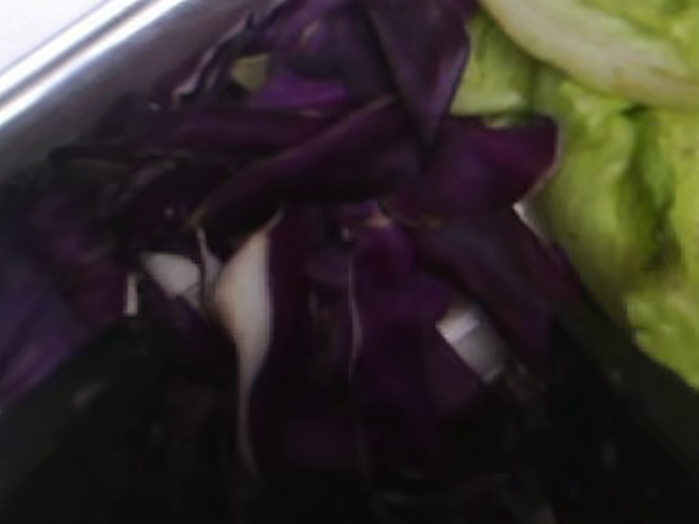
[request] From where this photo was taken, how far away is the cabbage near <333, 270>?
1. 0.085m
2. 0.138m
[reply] 2
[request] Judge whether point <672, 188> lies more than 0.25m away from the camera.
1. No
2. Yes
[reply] 1
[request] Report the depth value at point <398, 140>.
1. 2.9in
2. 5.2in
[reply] 2
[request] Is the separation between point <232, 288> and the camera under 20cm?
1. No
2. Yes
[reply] 2
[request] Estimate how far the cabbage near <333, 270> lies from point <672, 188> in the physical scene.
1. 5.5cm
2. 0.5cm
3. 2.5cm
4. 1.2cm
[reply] 1
